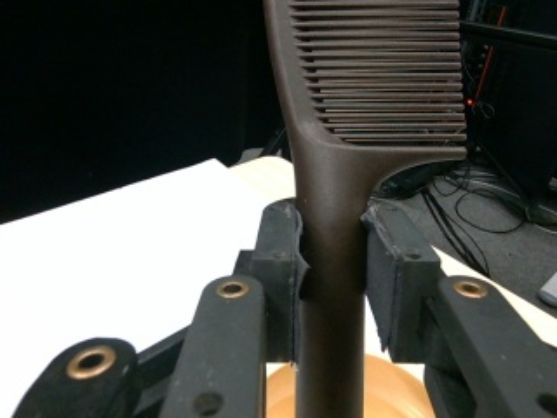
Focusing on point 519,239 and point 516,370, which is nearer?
point 516,370

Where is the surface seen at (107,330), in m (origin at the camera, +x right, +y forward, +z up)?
(-0.122, 0.277, -0.087)

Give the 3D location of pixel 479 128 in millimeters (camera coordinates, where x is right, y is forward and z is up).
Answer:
(923, 1679, 371)

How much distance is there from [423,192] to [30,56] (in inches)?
56.57

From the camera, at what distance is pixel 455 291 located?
6.5cm

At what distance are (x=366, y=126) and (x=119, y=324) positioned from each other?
25.6cm

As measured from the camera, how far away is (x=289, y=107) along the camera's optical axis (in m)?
0.092

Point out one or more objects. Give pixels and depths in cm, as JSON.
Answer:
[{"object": "comb", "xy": [375, 79], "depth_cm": 8.9}]

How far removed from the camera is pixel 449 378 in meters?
0.065

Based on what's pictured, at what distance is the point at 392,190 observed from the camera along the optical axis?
5.232ft

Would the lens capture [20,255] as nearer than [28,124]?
Yes

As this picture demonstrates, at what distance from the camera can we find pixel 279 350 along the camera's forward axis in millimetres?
77

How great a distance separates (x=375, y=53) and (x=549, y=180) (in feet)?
4.963

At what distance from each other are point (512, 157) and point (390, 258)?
5.502 feet

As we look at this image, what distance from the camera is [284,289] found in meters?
0.074

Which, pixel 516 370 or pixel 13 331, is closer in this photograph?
pixel 516 370

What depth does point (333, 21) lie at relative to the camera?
0.090 metres

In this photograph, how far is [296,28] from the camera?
91mm
